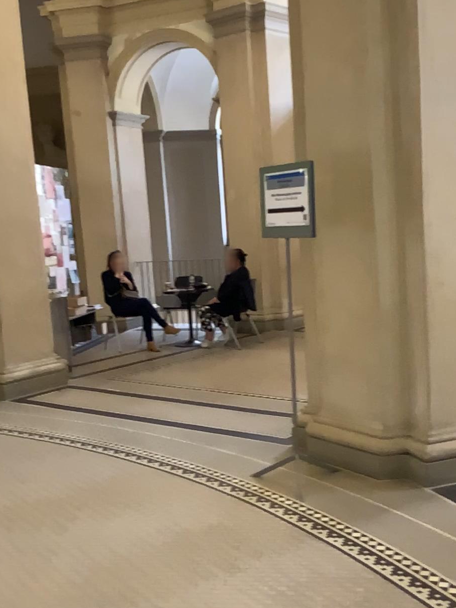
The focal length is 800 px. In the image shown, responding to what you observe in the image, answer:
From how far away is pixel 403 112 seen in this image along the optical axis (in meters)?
4.34

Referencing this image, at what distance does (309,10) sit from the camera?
4.66m

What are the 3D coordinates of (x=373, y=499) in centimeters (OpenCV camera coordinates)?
(78, 104, 421)

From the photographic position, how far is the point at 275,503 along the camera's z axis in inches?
167

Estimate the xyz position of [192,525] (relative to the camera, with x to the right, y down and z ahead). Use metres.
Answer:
(-0.18, 1.12, 4.00)

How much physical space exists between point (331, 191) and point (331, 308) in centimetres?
66

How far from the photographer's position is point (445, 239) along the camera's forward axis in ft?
14.3

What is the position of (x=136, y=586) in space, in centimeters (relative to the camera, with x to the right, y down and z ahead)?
(-39, 120, 337)

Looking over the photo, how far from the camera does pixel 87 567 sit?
3600 millimetres

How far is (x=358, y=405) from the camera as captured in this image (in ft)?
15.3

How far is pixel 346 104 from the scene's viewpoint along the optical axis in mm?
4475

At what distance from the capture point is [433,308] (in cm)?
437

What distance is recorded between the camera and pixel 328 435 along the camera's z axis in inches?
188
